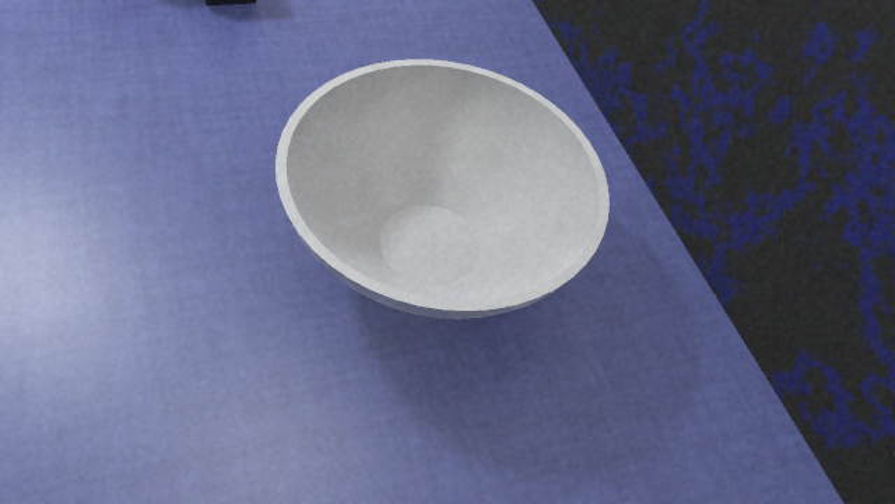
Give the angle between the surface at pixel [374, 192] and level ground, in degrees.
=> 42
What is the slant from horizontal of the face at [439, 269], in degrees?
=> 0
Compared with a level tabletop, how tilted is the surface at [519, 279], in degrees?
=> 48
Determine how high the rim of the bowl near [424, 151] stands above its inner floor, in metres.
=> 0.057
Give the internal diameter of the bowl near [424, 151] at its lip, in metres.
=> 0.144
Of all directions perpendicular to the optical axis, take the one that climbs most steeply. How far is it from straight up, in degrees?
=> 52
